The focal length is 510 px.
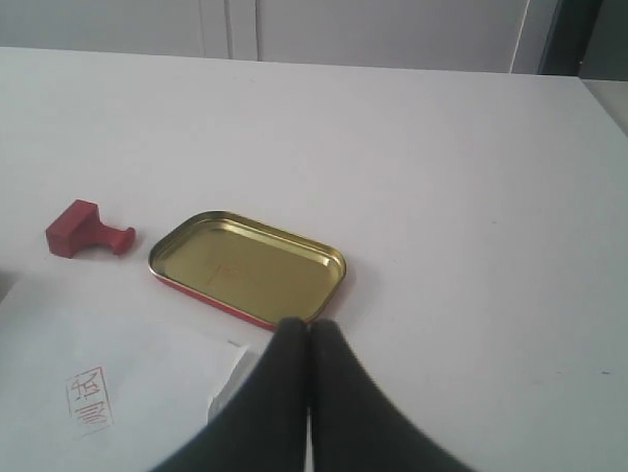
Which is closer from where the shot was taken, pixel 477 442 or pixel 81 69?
pixel 477 442

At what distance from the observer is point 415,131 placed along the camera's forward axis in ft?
1.798

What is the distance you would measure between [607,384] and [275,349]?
281 millimetres

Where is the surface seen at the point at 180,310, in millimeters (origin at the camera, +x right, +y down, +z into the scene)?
(-87, 49, 339)

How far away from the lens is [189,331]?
0.324 meters

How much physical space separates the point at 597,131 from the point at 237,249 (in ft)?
1.366

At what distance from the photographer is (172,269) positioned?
1.192 feet

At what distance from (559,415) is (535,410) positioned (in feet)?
0.041

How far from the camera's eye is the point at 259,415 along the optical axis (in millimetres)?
75

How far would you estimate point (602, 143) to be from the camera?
0.535m

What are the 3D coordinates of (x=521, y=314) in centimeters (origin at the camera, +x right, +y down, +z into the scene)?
(13.6, 5.2, 34.5)

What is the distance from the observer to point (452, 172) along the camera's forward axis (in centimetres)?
48.4

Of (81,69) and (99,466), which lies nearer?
(99,466)

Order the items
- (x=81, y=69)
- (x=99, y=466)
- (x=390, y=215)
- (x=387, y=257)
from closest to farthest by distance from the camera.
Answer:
1. (x=99, y=466)
2. (x=387, y=257)
3. (x=390, y=215)
4. (x=81, y=69)

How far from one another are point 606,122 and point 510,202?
21.7 centimetres

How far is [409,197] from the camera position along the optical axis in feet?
1.475

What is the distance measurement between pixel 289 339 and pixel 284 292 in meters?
0.252

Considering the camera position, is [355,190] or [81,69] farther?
[81,69]

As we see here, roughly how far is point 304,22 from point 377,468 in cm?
90.4

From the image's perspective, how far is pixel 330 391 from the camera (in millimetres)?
83

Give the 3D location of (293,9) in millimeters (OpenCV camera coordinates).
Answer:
(-35, -383, 865)

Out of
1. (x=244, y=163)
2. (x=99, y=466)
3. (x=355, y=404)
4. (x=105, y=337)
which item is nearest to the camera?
(x=355, y=404)

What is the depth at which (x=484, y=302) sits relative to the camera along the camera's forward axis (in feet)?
1.160
